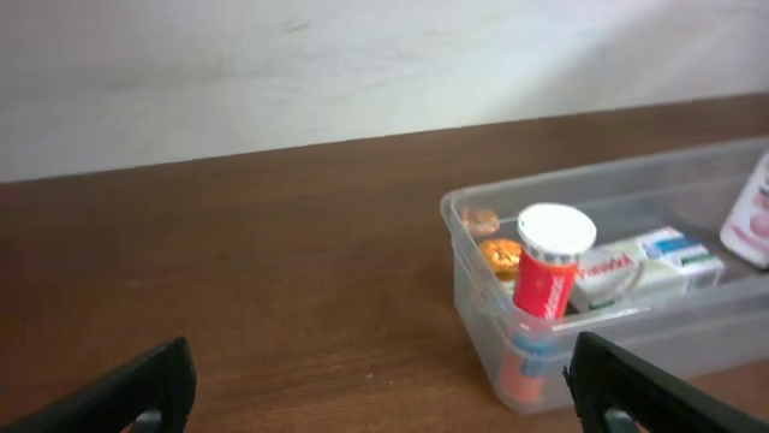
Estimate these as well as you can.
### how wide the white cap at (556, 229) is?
~3.5 cm.

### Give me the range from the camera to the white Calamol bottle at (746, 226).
~32.9 cm.

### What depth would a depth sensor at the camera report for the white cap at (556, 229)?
~18.3 cm.

